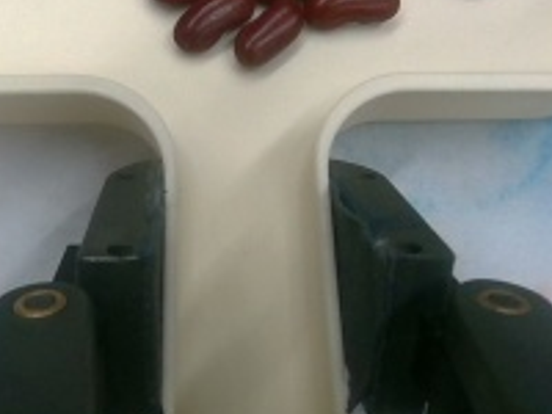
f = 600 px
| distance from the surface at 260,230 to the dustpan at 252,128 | 1.8 cm |
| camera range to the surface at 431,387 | 7.4 cm |
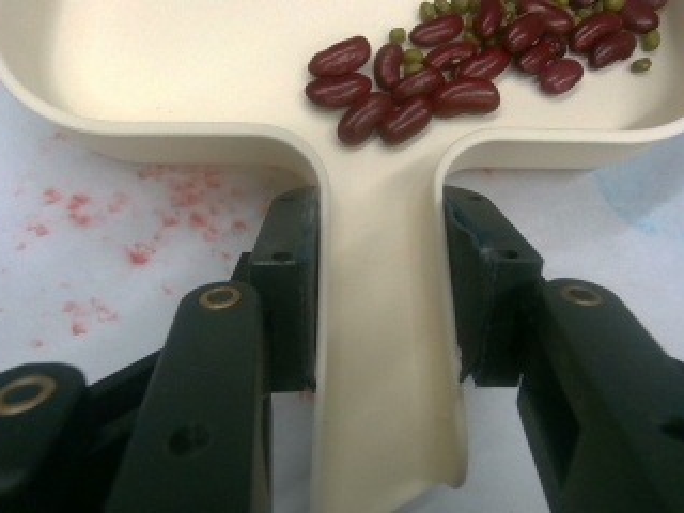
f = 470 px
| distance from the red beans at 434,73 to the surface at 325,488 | 9.5 cm |
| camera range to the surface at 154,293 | 11.4 cm |
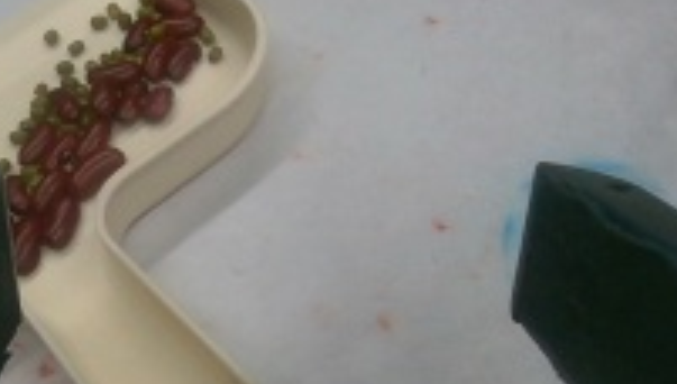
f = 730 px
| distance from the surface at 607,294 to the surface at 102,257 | 12.1 cm |
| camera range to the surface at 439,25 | 22.3 cm |
